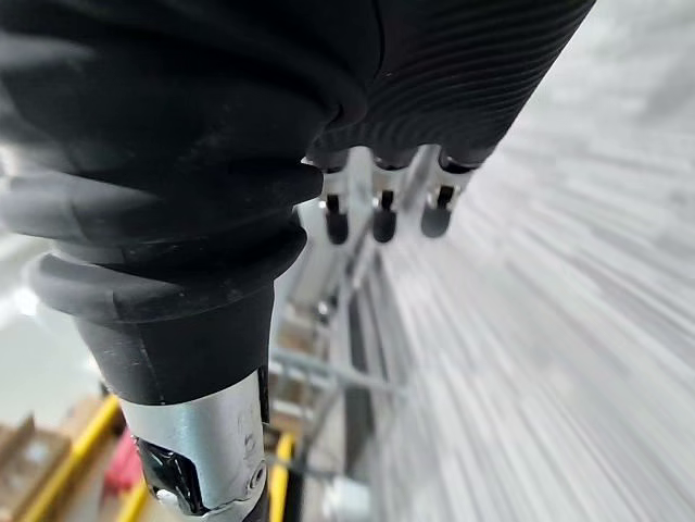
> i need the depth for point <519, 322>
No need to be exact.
86cm
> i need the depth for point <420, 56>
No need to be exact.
6cm
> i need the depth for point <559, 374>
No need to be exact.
72cm
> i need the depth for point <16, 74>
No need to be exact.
4cm
